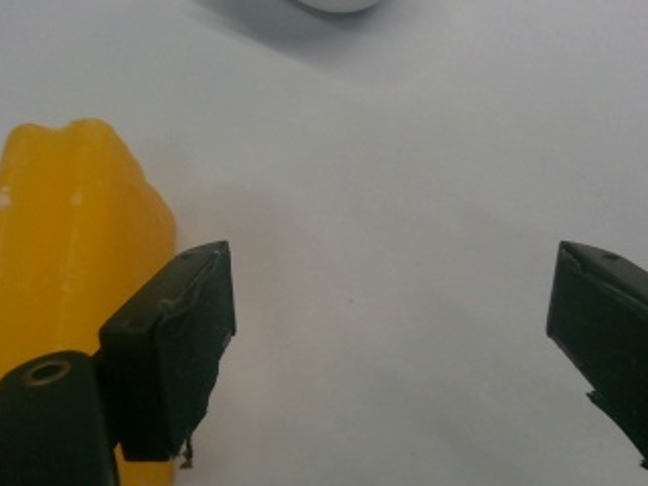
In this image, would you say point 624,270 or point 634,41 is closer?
point 624,270

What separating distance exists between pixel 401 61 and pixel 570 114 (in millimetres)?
90

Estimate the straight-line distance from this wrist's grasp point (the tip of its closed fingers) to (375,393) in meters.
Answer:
0.071

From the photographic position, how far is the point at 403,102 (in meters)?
0.221

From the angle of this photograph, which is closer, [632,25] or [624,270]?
[624,270]

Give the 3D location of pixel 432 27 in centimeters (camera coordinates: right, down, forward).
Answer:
(6.1, -12.2, 24.3)

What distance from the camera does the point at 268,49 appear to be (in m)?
0.242

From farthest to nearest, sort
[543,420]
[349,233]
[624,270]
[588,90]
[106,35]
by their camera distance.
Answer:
[106,35] → [588,90] → [349,233] → [543,420] → [624,270]

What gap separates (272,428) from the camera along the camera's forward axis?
16.0cm

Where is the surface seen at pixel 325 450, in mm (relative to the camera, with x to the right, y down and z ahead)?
(1, 73, 155)

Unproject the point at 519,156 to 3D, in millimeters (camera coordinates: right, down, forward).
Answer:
(92, -41, 201)

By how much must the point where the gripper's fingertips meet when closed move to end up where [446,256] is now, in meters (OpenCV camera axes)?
(0.035, -0.001, 0.072)

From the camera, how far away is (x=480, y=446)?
0.152 meters

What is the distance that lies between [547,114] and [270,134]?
13.8 cm

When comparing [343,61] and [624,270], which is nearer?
[624,270]

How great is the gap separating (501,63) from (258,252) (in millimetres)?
162

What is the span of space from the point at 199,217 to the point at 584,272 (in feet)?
0.523

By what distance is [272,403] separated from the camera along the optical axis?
16.3 centimetres

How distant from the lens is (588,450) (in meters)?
0.148

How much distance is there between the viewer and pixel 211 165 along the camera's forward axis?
0.211 m

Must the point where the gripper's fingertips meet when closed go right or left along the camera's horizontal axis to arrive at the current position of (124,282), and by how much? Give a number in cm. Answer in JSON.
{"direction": "left", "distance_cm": 7.5}

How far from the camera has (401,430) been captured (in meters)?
0.156

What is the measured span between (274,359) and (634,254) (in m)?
0.156

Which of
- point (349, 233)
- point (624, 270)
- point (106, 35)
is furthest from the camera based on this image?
point (106, 35)

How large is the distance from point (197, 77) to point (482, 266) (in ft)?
0.570

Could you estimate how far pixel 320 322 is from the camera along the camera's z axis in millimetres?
175

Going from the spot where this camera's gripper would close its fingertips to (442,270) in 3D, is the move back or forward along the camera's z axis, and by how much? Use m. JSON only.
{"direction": "forward", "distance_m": 0.069}
